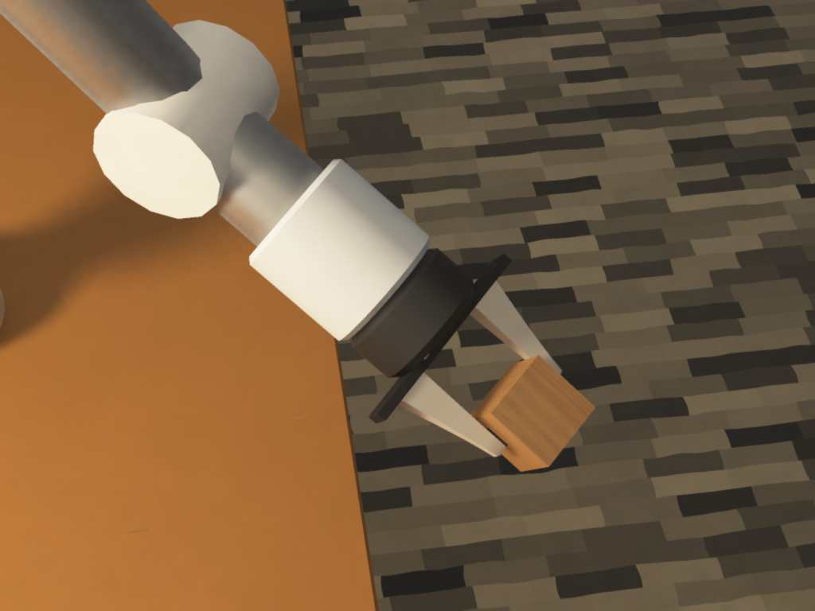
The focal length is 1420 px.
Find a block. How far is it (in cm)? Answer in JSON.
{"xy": [533, 413], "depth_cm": 73.8}
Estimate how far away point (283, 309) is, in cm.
92.1
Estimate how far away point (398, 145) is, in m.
2.14
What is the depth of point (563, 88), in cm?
222.5
